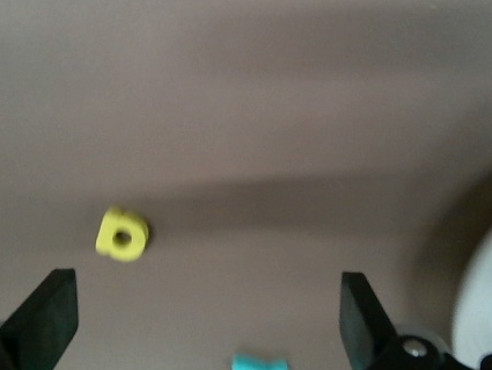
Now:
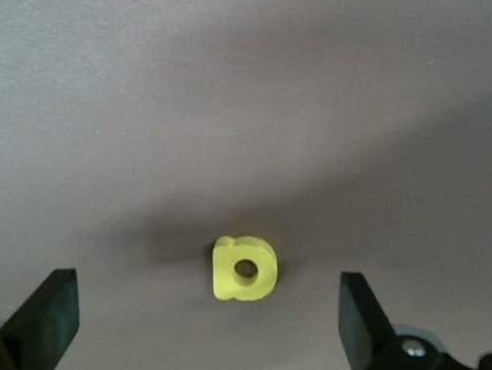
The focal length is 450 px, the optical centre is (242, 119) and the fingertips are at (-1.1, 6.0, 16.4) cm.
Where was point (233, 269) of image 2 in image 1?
[113, 236]
